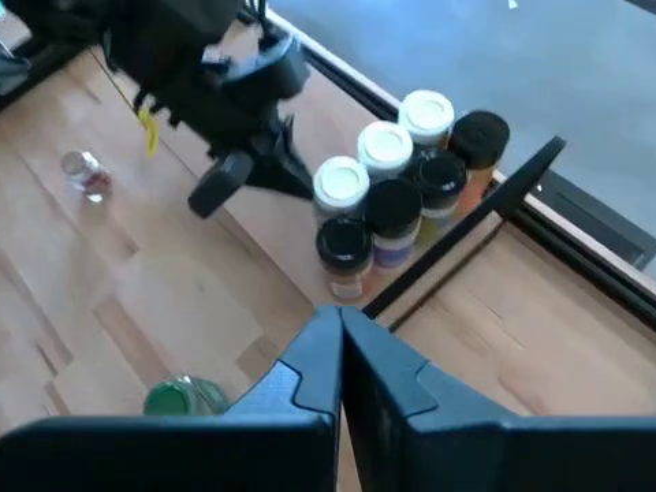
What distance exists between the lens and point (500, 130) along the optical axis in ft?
1.18

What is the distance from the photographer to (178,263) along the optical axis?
0.51 metres

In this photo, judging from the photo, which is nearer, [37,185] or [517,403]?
[517,403]

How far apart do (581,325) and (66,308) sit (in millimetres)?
555

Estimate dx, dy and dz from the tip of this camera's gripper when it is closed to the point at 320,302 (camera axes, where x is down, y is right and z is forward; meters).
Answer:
(0.036, -0.011, 0.321)

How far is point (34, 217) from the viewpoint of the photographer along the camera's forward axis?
54.3 centimetres

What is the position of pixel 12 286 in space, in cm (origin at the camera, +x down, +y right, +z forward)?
(4.9, -38.3, 50.8)

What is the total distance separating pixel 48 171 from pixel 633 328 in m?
0.71

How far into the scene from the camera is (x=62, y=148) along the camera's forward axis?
583 mm

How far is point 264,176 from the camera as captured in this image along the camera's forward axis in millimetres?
387

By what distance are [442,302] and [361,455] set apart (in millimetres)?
401

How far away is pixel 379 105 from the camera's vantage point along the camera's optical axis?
547 millimetres

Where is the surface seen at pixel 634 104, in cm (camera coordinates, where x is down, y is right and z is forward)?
(-44.8, 96.7, 145.9)

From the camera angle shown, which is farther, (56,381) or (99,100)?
(99,100)

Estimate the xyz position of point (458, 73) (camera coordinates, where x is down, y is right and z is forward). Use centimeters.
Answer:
(-59.9, 44.8, 156.2)

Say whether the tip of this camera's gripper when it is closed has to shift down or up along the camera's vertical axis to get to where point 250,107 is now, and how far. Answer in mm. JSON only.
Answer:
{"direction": "up", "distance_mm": 130}

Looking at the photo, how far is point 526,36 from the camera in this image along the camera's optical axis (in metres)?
1.60

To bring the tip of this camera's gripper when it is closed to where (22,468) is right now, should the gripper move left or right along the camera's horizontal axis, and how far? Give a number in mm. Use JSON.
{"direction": "left", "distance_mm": 28}

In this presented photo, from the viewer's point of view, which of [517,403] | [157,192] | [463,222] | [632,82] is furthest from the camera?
[632,82]

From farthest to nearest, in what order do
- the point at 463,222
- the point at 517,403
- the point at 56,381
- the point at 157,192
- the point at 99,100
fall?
the point at 99,100 > the point at 157,192 > the point at 56,381 > the point at 517,403 > the point at 463,222

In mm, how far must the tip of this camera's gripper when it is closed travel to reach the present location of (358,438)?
31

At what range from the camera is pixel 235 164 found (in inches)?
12.46

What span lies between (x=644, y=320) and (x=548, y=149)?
0.24 meters

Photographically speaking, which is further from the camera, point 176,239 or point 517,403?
point 176,239

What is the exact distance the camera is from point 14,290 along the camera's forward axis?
0.51 meters

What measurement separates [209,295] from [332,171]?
219 mm

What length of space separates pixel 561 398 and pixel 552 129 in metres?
1.24
